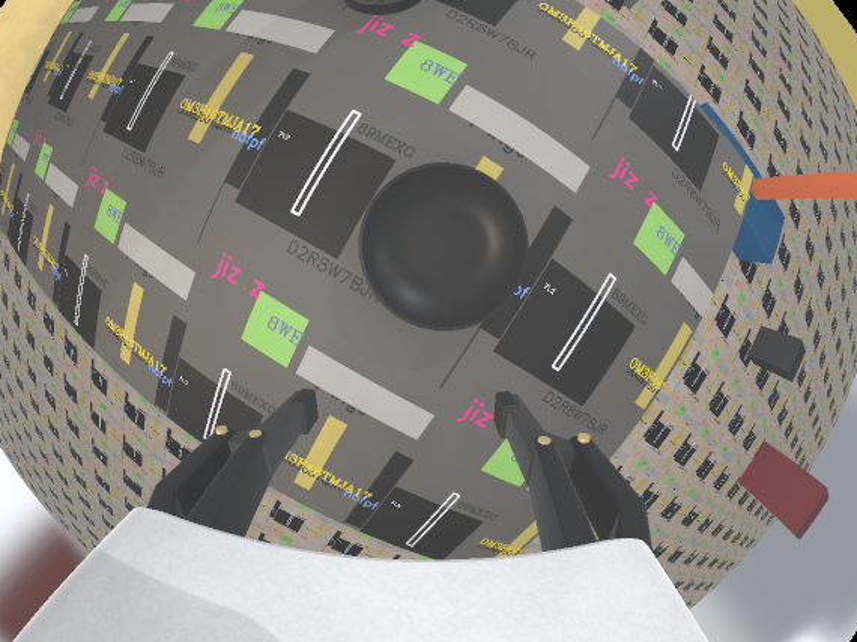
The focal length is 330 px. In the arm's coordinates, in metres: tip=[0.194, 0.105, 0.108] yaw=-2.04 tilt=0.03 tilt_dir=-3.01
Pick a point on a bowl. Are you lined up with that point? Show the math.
Bowl: pixel (442, 247)
Spot straight below the gripper: (412, 332)
Error right in the image ≈ 0.027 m
Error up in the image ≈ 0.073 m
Image right, in the arm's axes = (cos(yaw), sin(yaw)) = (cos(-2.04), sin(-2.04)) = (-0.452, -0.892)
Image up, in the arm's axes = (-sin(yaw), cos(yaw)) = (0.892, -0.452)
Move = error right × image right + error up × image up = 0.027 × (-0.452, -0.892) + 0.073 × (0.892, -0.452) = (0.053, -0.057) m
Goal = tip + move = (0.194, 0.105) + (0.053, -0.057) = (0.247, 0.048) m
Length of the move = √(0.053² + (-0.057)²) = 0.078 m
Lined up (within 0.02 m)? 0.078 ≥ 0.02, so no
